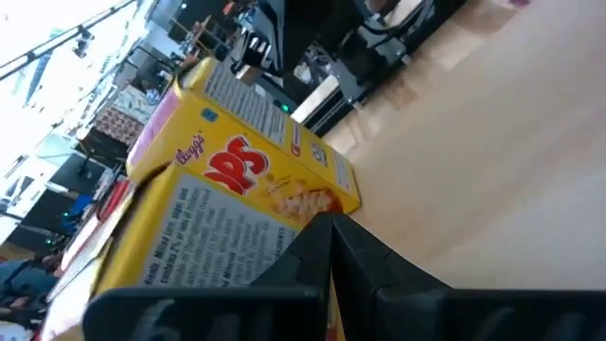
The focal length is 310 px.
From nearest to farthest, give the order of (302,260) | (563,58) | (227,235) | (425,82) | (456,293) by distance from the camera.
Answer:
(456,293) → (302,260) → (227,235) → (563,58) → (425,82)

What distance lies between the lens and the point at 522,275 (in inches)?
4.40

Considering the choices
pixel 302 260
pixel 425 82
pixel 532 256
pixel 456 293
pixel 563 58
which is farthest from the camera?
pixel 425 82

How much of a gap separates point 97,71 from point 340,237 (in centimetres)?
517.4

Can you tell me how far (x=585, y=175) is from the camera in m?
0.113

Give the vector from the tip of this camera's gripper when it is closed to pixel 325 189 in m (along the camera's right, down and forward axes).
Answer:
(0.002, -0.009, 0.077)

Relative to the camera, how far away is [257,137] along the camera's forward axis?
0.526 feet

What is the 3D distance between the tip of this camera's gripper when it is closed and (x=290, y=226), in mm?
15

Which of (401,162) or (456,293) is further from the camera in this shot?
(401,162)

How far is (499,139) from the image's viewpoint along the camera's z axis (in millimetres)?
146

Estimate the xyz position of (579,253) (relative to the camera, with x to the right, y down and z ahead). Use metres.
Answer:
(0.093, 0.027, 0.103)

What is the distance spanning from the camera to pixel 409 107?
0.679 feet

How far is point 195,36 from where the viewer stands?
451.4 cm

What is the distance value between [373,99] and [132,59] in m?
4.797

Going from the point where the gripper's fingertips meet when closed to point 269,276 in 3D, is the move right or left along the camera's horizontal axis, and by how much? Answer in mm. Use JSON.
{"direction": "left", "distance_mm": 17}

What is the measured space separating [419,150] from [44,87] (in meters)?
5.169

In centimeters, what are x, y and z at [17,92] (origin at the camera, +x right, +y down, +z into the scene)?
(-353.1, -99.9, 373.1)

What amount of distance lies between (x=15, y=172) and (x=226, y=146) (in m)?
4.578

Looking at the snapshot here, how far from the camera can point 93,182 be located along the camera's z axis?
3.800 metres

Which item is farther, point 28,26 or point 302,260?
point 28,26

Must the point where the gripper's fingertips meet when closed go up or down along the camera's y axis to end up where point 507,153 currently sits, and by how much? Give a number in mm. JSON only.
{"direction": "up", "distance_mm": 28}

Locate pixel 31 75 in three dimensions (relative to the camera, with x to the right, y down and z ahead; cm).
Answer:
(-342.1, -123.2, 380.0)

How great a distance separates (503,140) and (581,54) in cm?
4.9

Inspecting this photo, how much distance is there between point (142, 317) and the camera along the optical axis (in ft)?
0.116

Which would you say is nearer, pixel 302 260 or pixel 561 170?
pixel 302 260

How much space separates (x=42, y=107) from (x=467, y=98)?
5179 mm

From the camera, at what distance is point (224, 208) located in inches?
3.63
